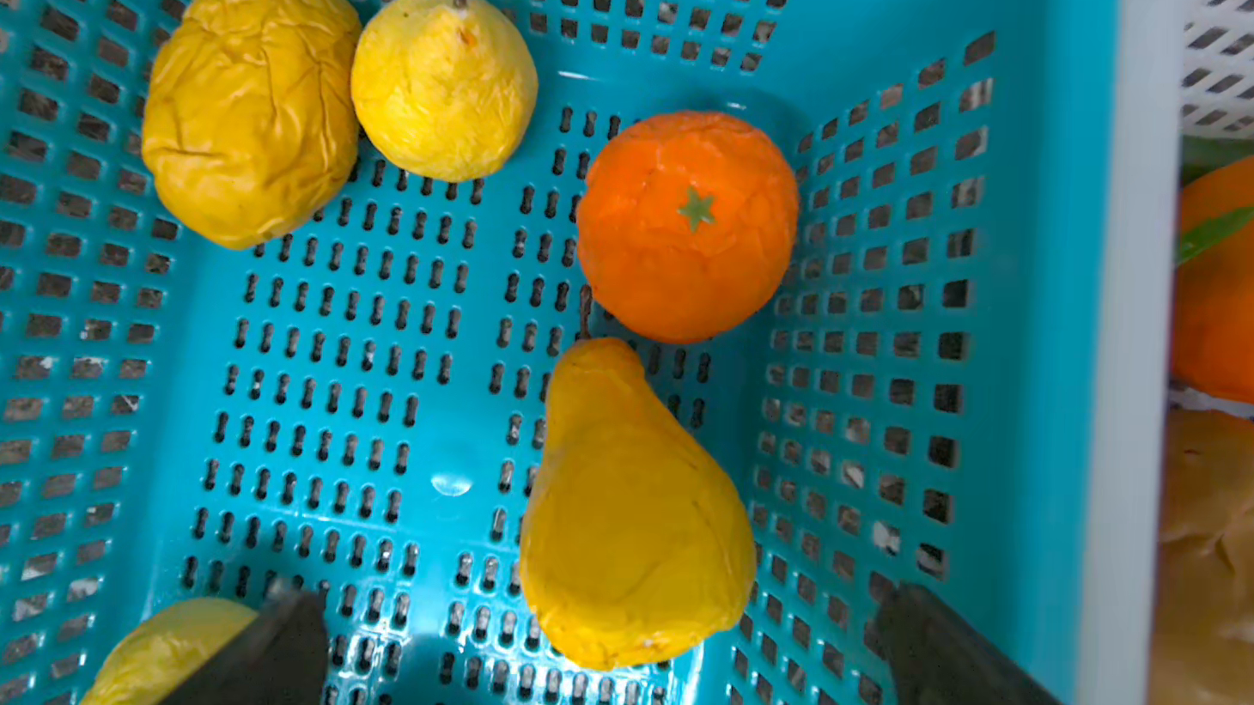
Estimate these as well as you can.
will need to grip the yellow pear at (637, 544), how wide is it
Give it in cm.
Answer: 5.4 cm.
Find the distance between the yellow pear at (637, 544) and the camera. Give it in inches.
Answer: 5.4 in.
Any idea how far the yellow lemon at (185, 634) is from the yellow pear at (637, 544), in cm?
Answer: 12.9 cm.
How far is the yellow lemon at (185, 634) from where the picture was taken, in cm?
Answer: 15.8 cm.
